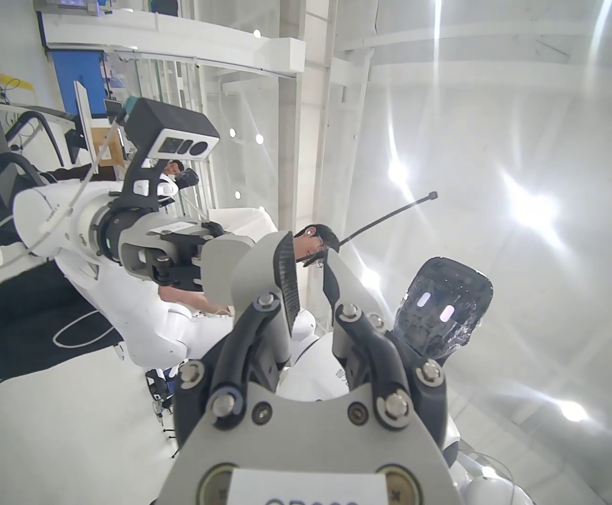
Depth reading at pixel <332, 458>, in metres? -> 0.05 m
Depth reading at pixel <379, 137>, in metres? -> 3.48 m
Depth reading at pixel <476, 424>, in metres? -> 3.12 m
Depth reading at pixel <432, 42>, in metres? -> 2.57 m
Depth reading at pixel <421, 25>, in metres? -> 2.61 m
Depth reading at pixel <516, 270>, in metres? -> 2.41 m
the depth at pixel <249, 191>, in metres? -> 5.35 m
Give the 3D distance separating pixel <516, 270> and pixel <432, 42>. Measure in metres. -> 2.87 m
